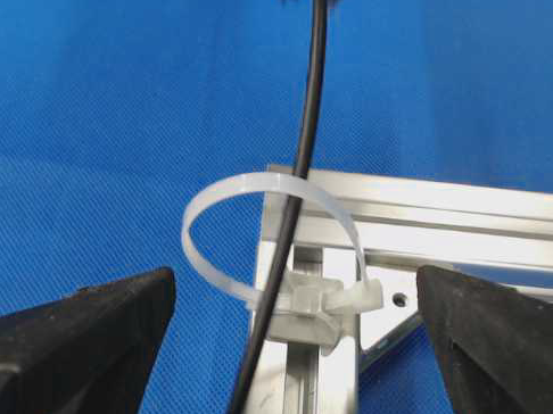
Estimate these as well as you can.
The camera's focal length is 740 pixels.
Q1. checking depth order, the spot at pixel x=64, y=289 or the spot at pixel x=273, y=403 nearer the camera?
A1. The spot at pixel x=273, y=403.

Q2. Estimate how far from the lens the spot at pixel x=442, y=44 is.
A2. 30.9 cm.

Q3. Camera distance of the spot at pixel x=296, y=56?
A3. 29.8 cm.

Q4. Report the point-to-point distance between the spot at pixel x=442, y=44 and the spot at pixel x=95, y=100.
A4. 14.2 cm.

